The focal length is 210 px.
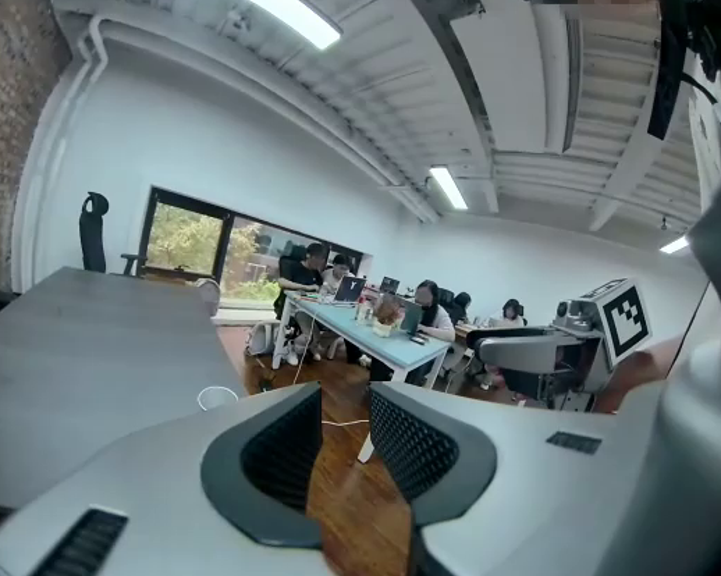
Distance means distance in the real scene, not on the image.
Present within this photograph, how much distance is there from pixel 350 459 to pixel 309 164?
3083 millimetres

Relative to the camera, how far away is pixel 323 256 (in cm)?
215.6

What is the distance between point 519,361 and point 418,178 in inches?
158.35

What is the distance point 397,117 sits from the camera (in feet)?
6.811

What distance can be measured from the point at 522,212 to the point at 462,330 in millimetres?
2742

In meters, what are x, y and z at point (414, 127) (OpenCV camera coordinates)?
(0.698, -1.986, 2.182)

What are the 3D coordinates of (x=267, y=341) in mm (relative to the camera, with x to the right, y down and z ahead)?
(-857, 509, 1825)

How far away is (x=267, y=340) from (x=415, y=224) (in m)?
3.796

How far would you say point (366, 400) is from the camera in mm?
1738

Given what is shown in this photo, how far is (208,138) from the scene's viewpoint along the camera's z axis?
148.3cm

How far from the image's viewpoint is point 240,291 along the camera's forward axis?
245.9 cm

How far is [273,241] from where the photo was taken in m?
2.578

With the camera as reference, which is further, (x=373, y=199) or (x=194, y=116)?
(x=373, y=199)

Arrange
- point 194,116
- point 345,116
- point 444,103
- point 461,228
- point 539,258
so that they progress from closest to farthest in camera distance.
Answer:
point 194,116 → point 444,103 → point 345,116 → point 539,258 → point 461,228

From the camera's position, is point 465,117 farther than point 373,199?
No

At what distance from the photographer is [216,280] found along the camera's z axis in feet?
6.983

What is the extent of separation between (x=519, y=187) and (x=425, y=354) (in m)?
3.467

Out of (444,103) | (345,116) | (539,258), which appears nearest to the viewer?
(444,103)

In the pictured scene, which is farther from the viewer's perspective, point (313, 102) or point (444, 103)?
point (444, 103)

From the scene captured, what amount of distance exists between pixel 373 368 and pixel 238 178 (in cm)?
237.3

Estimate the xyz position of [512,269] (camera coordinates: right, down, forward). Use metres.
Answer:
(2.683, -0.305, 3.279)

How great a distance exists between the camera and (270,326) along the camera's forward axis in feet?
6.045

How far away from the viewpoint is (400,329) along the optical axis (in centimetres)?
135.1
